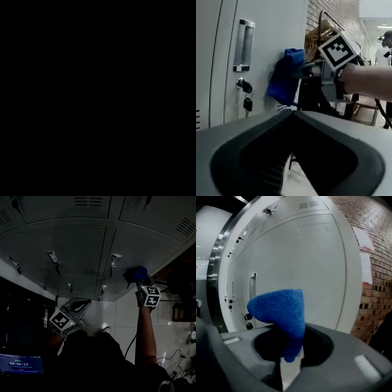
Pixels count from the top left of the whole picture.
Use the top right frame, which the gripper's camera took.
Query: Looking at this photo, what's the depth of the cloth located at x=286, y=77?
Result: about 39.0cm
Query: Distance from the cloth located at x=286, y=77 to pixel x=315, y=73?
Result: about 8.5cm
Query: What depth does the camera see pixel x=332, y=88 at?
Result: about 34.8cm
Query: Compared with pixel x=351, y=50, is pixel x=236, y=3 closer to the camera? (yes/no)
Result: yes
